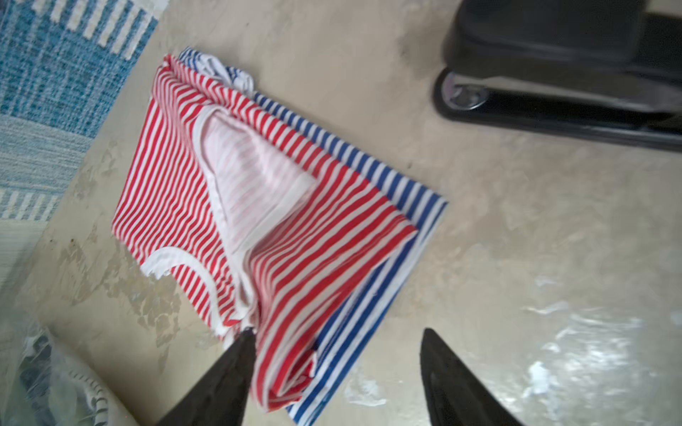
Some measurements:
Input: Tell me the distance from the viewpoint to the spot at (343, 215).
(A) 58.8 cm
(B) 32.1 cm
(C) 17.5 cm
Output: (C) 17.5 cm
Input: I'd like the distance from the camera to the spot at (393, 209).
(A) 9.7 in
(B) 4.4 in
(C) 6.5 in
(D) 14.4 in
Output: (C) 6.5 in
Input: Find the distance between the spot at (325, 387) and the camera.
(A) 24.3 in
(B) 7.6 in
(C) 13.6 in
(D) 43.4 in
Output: (B) 7.6 in
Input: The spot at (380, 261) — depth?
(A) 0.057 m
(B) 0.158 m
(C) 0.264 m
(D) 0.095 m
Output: (B) 0.158 m
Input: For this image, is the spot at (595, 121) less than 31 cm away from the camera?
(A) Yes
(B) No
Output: (A) Yes
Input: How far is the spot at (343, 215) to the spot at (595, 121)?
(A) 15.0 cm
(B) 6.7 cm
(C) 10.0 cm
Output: (A) 15.0 cm
